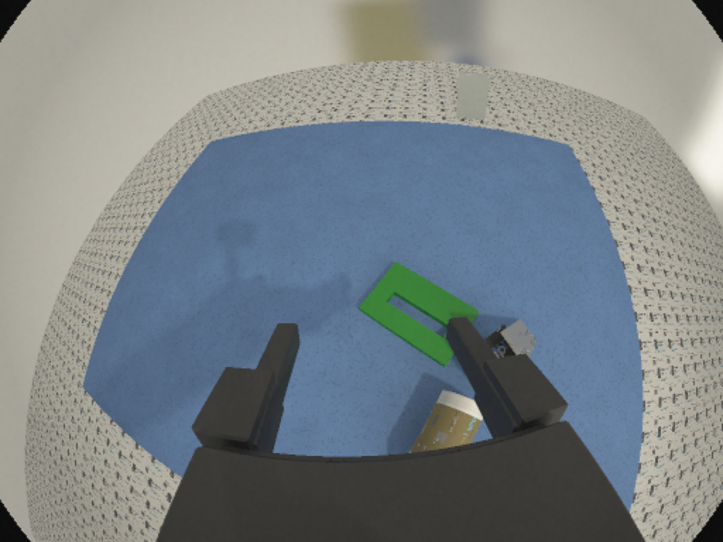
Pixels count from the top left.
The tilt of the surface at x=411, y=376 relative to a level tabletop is 0°.
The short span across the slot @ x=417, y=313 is 0.7 in.
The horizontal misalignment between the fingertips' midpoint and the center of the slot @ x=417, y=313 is 3.2 in.
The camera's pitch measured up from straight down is 31°.
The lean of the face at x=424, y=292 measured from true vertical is 90°.
